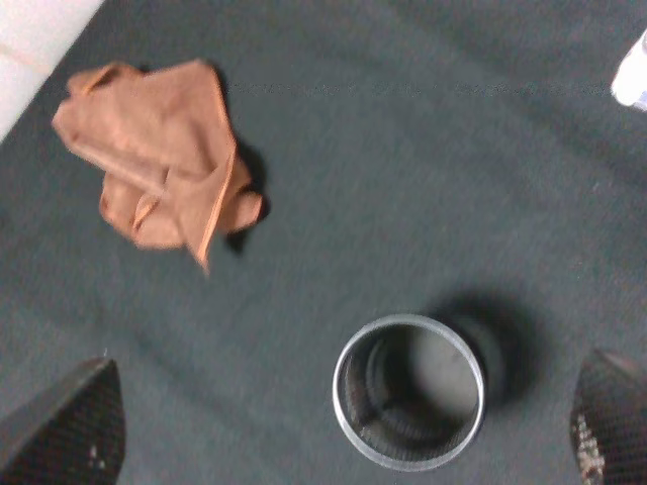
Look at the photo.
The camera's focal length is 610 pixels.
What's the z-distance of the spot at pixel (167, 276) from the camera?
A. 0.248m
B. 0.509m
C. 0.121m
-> B
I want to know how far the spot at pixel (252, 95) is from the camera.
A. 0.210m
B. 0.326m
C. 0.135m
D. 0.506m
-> D
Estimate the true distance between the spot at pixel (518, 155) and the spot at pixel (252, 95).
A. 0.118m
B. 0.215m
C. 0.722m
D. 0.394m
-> B
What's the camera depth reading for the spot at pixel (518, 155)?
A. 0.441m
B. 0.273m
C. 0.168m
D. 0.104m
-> A
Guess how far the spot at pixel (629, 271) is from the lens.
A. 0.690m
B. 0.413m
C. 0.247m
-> B
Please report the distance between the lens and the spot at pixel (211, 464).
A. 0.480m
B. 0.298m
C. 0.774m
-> A
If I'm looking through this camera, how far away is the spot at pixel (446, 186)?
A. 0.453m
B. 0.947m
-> A
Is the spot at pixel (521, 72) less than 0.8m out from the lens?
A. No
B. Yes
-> B
